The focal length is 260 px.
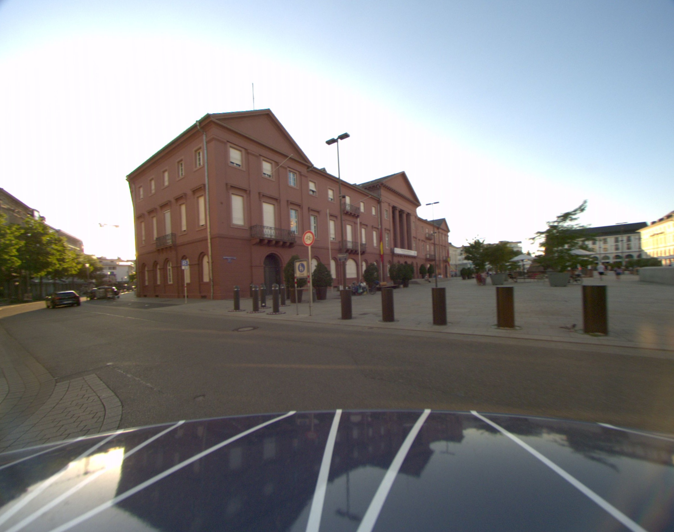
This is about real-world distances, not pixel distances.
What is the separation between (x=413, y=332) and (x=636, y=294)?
49.3 feet

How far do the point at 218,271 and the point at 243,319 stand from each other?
11.4 metres

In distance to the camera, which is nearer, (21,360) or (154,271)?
(21,360)

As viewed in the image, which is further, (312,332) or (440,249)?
(440,249)

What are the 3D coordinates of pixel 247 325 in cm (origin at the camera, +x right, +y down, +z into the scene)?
(-317, 214, 926)

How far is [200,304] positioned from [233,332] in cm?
1192

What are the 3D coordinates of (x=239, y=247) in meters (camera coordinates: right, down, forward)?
(-8.09, -1.54, 22.08)

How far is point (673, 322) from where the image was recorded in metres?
6.78

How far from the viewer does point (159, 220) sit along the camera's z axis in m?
23.9

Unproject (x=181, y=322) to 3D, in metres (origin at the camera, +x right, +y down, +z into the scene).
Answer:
(-6.60, 2.40, 11.13)

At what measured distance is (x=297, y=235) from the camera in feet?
91.3

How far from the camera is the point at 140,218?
99.0ft

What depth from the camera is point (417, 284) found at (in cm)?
3874

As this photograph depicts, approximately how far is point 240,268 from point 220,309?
7526mm

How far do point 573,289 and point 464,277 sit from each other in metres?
39.6

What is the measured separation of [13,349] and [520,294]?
22.7 meters

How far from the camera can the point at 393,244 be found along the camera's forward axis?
5710 cm

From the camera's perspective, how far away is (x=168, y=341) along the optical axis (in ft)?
24.9

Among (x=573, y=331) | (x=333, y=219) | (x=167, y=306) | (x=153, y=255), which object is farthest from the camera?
(x=333, y=219)

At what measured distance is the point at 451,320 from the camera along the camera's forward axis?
837cm

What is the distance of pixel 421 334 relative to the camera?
6.66 meters

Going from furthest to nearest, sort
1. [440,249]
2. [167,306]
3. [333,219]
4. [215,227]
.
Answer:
1. [440,249]
2. [333,219]
3. [215,227]
4. [167,306]

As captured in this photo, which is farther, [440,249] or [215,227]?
[440,249]
